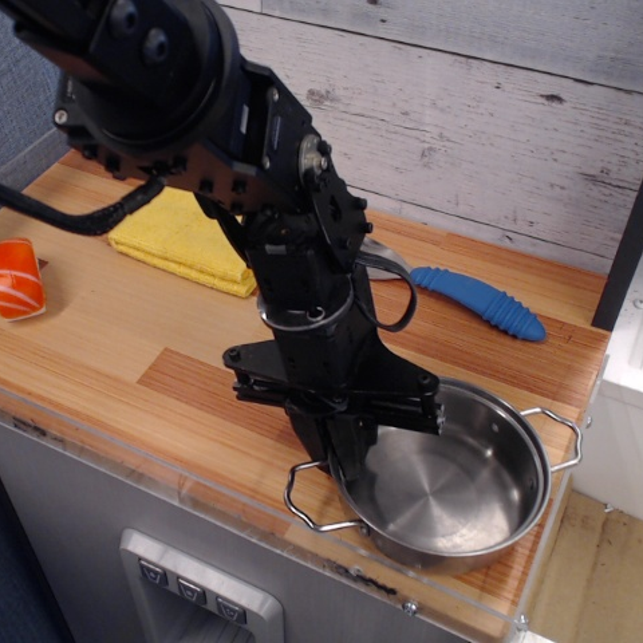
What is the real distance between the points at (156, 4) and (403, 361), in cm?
20.7
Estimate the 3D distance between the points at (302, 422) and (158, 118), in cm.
20.0
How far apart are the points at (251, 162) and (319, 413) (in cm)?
16.7
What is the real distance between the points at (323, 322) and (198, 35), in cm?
14.1
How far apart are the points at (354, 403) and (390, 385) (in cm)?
2.3
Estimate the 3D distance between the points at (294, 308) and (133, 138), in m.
0.127
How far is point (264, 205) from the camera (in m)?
0.281
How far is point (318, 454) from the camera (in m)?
0.393
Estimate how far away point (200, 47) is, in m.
0.206
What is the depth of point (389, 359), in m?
0.359
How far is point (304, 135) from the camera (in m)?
0.275
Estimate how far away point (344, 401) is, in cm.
36.6
